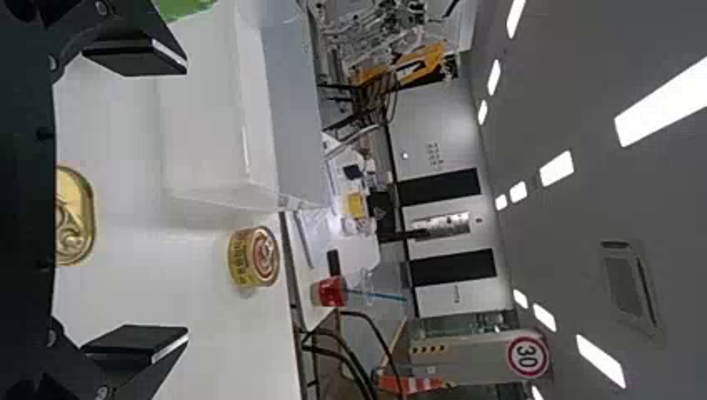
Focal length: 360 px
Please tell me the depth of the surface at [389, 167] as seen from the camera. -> 769.3cm
